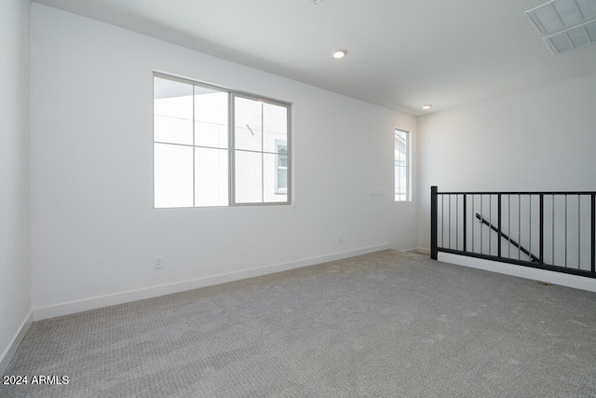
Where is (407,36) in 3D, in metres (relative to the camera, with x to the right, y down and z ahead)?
(1.14, -1.70, 2.87)

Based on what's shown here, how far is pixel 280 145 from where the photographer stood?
12.9 feet

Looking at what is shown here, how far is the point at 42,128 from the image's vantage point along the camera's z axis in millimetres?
2340

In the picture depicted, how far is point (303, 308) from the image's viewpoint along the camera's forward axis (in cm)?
254

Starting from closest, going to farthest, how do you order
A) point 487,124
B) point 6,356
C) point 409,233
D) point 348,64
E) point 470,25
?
1. point 6,356
2. point 470,25
3. point 348,64
4. point 487,124
5. point 409,233

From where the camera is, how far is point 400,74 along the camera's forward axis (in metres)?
3.78

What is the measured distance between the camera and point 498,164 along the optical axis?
15.6ft

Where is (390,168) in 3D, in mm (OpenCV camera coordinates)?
(1820, -604, 5391)

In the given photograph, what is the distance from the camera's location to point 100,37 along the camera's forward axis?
8.49 ft

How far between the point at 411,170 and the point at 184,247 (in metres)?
4.76

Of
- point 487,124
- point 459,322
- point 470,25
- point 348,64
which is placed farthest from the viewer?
point 487,124

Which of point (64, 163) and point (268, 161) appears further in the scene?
point (268, 161)

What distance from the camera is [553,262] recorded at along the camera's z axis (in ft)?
12.6

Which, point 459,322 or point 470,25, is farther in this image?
point 470,25

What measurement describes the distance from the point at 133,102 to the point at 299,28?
1817mm

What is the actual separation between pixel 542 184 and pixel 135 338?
222 inches

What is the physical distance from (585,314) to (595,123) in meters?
2.97

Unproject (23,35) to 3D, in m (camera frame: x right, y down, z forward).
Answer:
(-2.12, -1.26, 2.12)

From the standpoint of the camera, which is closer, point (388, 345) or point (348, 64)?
point (388, 345)

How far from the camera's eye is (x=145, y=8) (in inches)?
95.7

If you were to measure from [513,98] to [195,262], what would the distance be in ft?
18.0

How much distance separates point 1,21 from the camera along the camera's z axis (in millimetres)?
1660

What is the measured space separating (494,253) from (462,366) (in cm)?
423
